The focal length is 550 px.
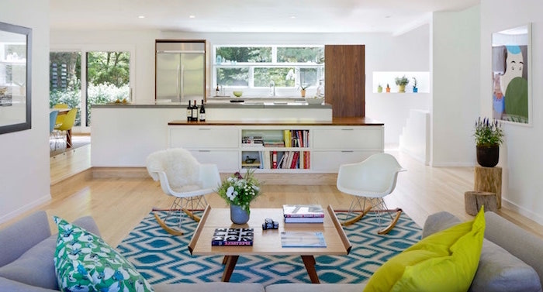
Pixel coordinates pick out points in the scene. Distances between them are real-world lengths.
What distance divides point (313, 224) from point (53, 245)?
6.92 feet

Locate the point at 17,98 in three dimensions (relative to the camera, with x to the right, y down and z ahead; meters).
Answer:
(-2.49, -0.46, 5.43)

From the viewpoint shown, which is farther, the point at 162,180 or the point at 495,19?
the point at 495,19

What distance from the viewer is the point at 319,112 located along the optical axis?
802cm

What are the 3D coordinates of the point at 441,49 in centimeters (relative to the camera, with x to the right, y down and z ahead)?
(280, -158, 909)

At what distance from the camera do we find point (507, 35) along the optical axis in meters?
5.83

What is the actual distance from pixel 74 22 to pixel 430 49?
663cm

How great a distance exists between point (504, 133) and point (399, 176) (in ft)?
7.35

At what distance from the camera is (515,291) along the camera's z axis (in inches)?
69.7

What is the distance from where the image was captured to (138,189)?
7043 millimetres

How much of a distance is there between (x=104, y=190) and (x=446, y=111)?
5.58 meters

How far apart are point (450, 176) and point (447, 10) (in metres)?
2.70

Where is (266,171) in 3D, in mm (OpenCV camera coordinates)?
(-67, 338, 7293)

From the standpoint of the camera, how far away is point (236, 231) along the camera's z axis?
3.56m

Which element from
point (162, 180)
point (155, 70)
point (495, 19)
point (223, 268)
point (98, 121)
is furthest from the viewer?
point (155, 70)

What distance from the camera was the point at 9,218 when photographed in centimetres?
533

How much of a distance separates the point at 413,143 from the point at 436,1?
3146mm

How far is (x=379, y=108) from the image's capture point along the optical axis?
40.2 feet

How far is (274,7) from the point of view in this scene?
8281mm

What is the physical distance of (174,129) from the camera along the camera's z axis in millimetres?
7199

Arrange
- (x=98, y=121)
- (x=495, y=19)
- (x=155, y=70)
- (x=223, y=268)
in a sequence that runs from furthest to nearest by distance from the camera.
(x=155, y=70), (x=98, y=121), (x=495, y=19), (x=223, y=268)

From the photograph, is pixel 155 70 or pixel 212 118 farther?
pixel 155 70

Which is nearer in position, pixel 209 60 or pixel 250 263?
pixel 250 263
